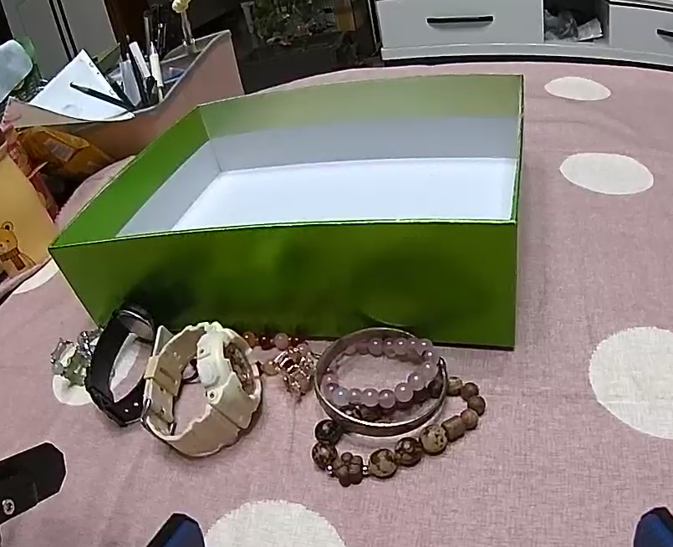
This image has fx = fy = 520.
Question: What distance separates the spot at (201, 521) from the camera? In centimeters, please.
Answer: around 20.5 centimeters

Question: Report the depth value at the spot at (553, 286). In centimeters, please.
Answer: around 26.8 centimeters

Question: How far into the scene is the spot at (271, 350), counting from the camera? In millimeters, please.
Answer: around 279 millimeters

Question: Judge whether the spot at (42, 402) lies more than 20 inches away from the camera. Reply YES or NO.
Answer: NO

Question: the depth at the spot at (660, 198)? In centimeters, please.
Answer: around 31.5 centimeters

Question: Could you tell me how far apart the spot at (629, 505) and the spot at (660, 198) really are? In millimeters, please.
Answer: around 243 millimeters

